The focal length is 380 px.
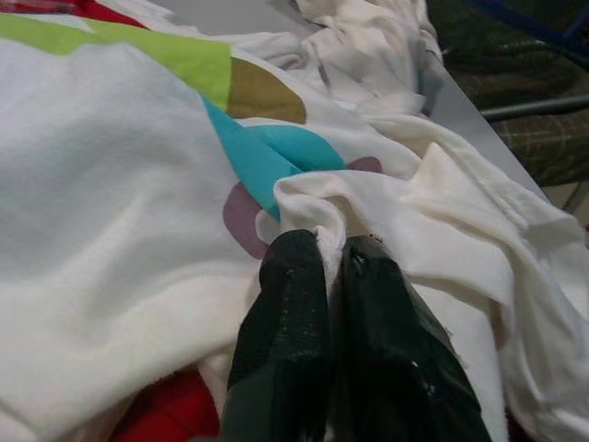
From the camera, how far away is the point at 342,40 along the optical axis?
291mm

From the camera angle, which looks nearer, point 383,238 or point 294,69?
point 383,238

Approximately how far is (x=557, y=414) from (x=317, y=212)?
0.101m

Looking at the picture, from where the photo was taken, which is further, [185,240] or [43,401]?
[185,240]

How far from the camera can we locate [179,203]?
4.21 inches

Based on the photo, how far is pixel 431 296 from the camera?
0.109m

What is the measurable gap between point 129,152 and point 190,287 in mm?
41

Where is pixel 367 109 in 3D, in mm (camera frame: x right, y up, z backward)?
(46, 68, -226)

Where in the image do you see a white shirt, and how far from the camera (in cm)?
(109, 185), 10.0 cm

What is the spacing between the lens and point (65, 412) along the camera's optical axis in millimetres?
76

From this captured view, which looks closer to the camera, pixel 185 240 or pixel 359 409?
pixel 359 409

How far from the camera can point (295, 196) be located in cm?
10.9

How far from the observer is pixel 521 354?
0.118 m

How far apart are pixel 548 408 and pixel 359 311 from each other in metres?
0.096

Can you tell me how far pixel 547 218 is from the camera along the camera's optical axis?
15.6cm

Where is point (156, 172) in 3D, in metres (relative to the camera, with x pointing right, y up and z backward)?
(-0.038, 0.013, -0.105)

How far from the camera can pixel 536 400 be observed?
117 millimetres

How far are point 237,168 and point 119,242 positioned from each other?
41 mm
